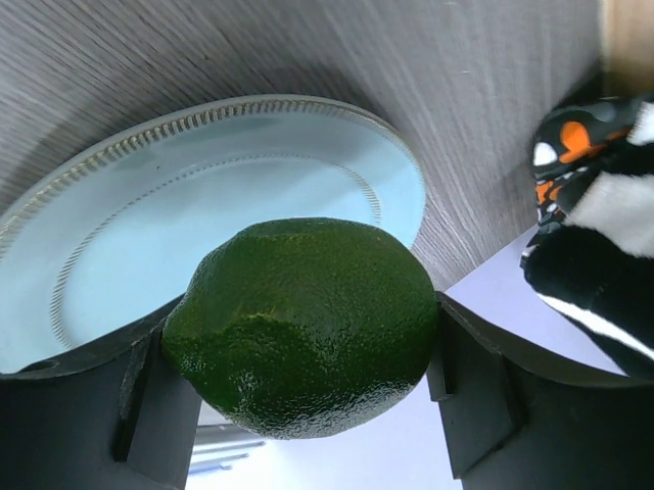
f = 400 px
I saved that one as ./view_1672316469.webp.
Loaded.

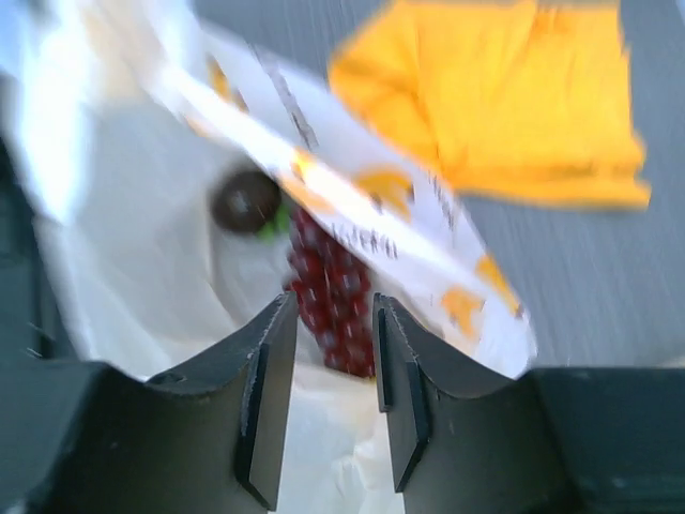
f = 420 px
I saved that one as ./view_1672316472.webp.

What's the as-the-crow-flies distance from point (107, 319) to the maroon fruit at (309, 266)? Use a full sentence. Going straight from point (107, 319) to the maroon fruit at (309, 266) covers 19.4 cm.
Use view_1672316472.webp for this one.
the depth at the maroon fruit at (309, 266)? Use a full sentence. The camera is separated from the maroon fruit at (309, 266) by 35.0 cm.
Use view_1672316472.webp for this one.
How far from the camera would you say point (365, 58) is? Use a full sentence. In camera coordinates, point (365, 58) has a depth of 41.8 cm.
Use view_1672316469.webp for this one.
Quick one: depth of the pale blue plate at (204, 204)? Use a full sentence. The pale blue plate at (204, 204) sits 16.2 cm from the camera.
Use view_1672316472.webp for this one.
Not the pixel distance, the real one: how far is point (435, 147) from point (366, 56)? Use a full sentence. The 3D distance between point (435, 147) and point (366, 56) comes to 11.4 cm.
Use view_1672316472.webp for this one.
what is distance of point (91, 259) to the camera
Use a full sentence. Along the camera's viewing axis, point (91, 259) is 38.7 cm out.
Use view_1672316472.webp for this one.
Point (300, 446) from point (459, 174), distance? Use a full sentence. The actual distance between point (300, 446) and point (459, 174) is close to 29.3 cm.
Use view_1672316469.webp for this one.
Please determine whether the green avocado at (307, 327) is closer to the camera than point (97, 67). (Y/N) Y
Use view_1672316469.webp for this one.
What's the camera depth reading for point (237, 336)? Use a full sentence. The estimated depth of point (237, 336) from the camera is 8.6 cm.
